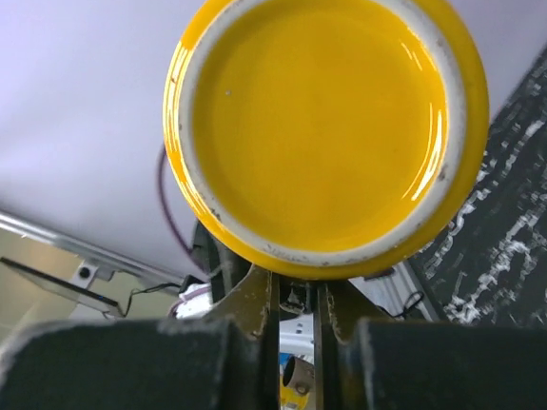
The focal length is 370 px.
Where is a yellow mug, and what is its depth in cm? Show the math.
Position in the image: (326, 101)
Opposite edges: (164, 124), (487, 124)
Apparent size = 487 - 164 = 323 px
Actual size ≈ 7.7 cm
Depth = focal length · actual size / apparent size = 370 · 7.7 / 323 = 8.8 cm
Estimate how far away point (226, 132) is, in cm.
9.1
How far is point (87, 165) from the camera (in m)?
0.714
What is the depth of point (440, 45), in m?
0.082
